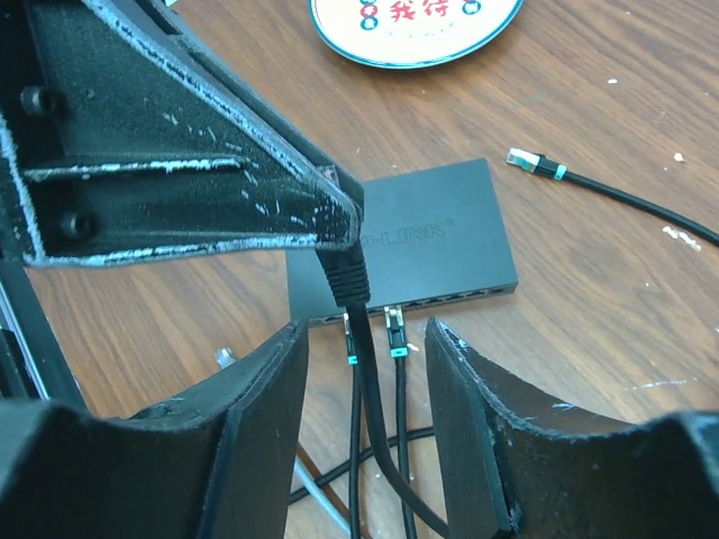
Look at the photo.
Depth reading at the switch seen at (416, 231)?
31.6 cm from the camera.

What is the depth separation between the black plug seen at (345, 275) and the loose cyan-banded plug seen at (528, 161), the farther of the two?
That's about 20.2 cm.

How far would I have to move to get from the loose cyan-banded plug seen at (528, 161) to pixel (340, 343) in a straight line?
I get 19.7 cm.

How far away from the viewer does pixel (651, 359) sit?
About 28.7 cm from the camera.

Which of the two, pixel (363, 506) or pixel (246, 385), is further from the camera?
Farther: pixel (363, 506)

